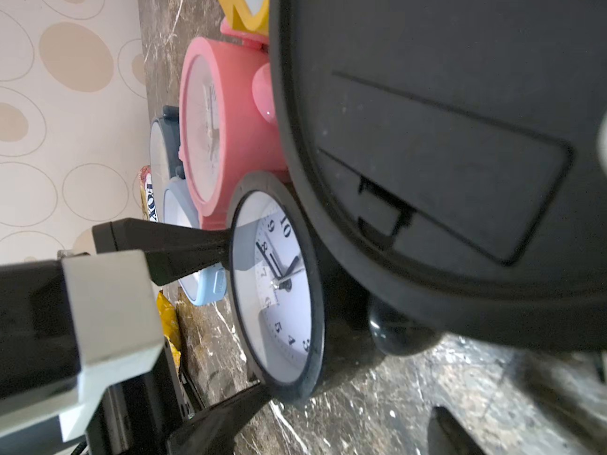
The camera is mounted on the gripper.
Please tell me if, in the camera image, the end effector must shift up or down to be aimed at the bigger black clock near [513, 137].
Up
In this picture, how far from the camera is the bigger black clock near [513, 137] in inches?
Approx. 1.8 inches
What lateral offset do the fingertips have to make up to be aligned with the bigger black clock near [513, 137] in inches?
1.0 inches to the right
